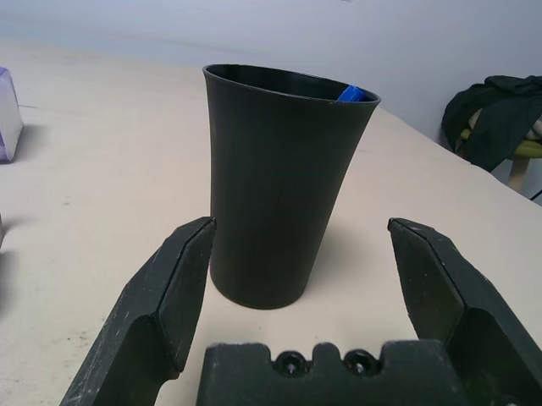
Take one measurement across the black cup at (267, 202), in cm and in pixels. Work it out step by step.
True size ~ 13.2 cm
Edges: (247, 305), (294, 73)
Apparent size = sqrt((294 - 247)**2 + (305 - 73)**2) = 237 px
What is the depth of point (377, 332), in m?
0.179
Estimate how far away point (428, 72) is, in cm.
142.8
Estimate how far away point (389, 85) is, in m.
1.467
